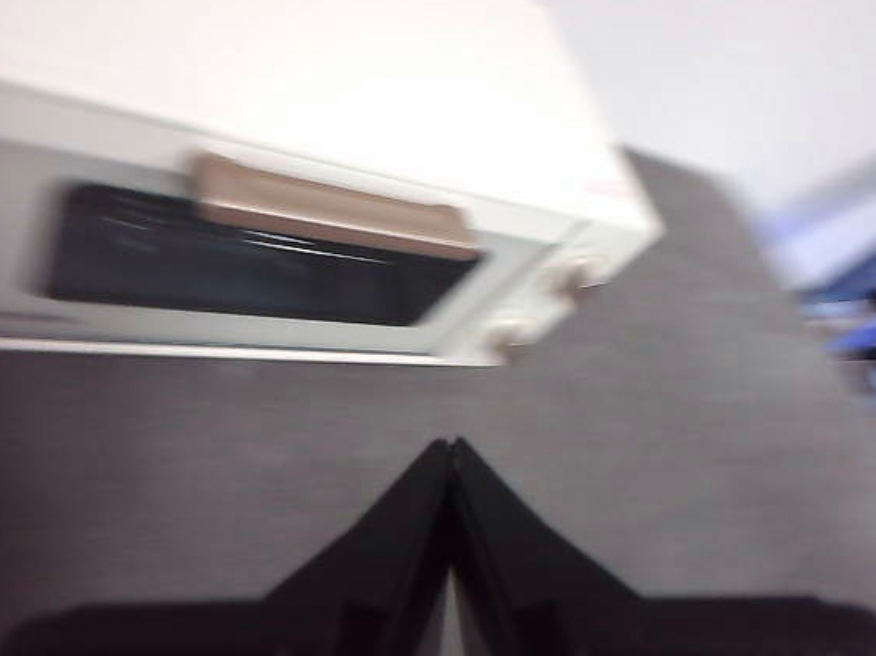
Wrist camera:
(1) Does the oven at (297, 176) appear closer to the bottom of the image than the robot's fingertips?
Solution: No.
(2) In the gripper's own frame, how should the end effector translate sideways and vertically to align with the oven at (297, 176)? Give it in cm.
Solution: Move 6.3cm to the left and 2.3cm up.
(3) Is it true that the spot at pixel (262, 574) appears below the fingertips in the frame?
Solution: Yes.
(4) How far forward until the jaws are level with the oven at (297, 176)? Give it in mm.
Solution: Approx. 189mm.
